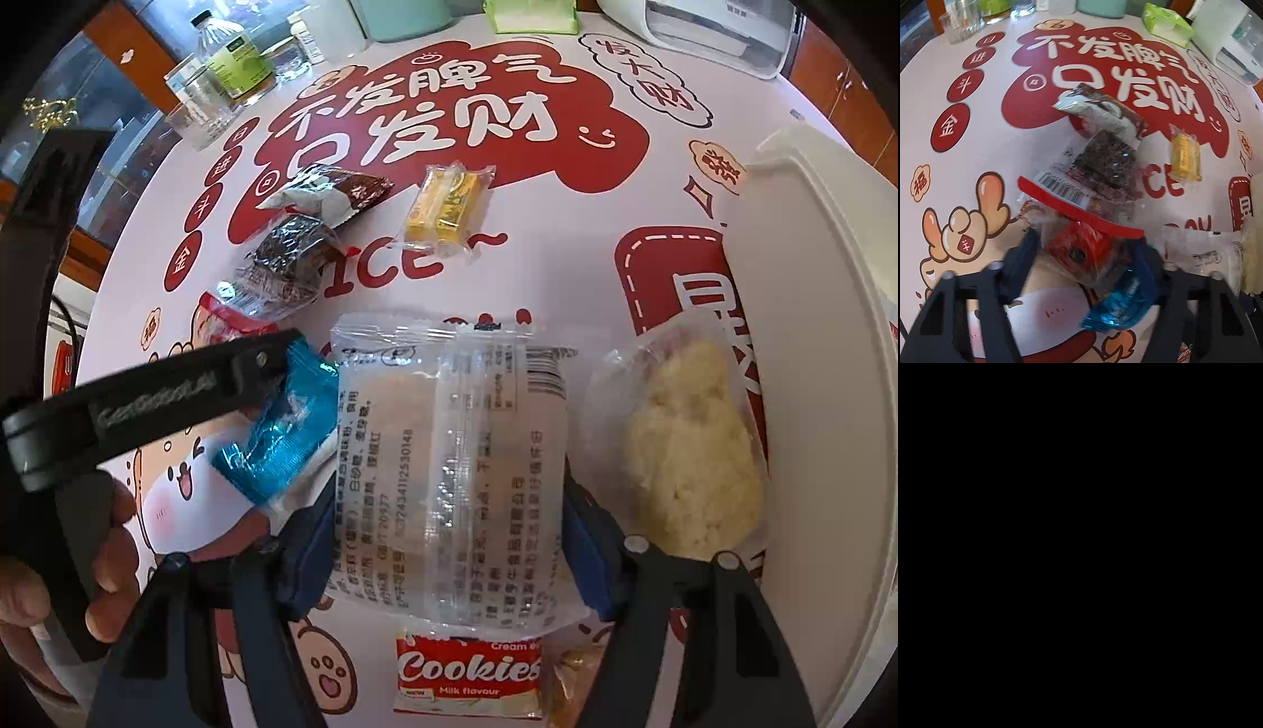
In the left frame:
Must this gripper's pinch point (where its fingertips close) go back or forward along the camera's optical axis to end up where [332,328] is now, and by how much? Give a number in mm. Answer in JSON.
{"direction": "forward", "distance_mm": 34}

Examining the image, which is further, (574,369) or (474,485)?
(574,369)

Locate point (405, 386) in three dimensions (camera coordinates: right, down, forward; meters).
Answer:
(-0.013, 0.001, 0.101)

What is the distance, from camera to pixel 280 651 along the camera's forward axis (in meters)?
0.041

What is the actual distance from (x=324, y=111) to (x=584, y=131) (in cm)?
24.0

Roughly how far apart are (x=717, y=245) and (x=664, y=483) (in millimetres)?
138

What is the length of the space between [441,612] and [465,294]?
13.0cm

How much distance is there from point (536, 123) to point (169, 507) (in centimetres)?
36.4

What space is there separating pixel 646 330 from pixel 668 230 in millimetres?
64

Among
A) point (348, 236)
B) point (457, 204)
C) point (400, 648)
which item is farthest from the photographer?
point (348, 236)

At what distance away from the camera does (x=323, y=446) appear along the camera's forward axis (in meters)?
0.135

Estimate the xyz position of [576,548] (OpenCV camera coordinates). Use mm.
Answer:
(35, 45, 82)

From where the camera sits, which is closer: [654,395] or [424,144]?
[654,395]

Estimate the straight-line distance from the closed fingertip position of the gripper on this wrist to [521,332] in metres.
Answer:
0.068

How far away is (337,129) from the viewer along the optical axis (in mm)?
218

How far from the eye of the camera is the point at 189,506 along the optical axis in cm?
16.3

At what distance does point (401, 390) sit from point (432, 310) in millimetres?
66

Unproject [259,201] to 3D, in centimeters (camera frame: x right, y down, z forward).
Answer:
(-15.2, -14.7, 21.4)

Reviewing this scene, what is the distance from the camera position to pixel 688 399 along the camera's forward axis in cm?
9.8

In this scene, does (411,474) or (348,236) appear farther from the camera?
(348,236)

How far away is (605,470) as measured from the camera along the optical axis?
0.395 feet

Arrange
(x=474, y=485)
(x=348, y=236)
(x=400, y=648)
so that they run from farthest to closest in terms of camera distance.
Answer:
(x=348, y=236), (x=400, y=648), (x=474, y=485)

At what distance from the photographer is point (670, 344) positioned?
10.8 cm

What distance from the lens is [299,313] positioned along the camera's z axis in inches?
6.81

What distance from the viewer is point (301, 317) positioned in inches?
6.76

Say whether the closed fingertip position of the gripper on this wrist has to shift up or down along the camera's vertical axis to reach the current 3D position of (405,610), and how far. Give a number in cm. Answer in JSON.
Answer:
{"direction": "down", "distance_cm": 3.3}

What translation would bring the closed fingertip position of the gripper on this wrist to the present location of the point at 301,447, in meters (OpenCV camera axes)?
(-0.063, -0.010, 0.002)
